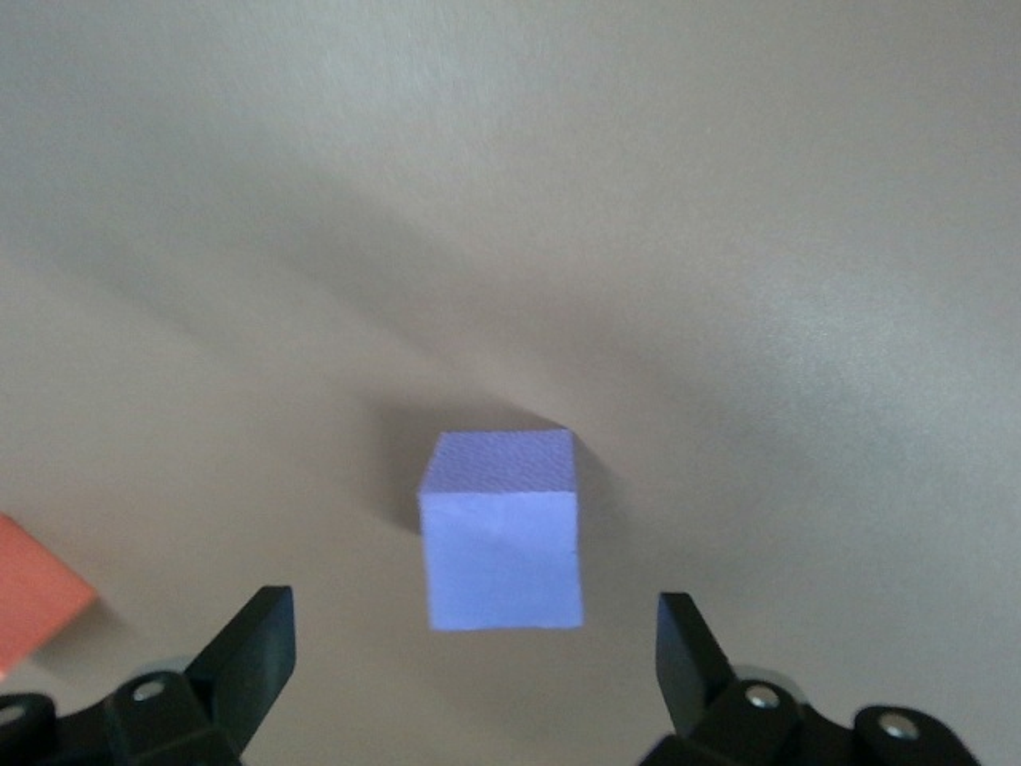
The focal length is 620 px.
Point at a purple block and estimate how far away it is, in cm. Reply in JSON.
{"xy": [498, 535], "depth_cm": 23.4}
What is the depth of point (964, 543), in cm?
29.1
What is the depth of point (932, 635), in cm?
30.7
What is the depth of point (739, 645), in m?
0.314
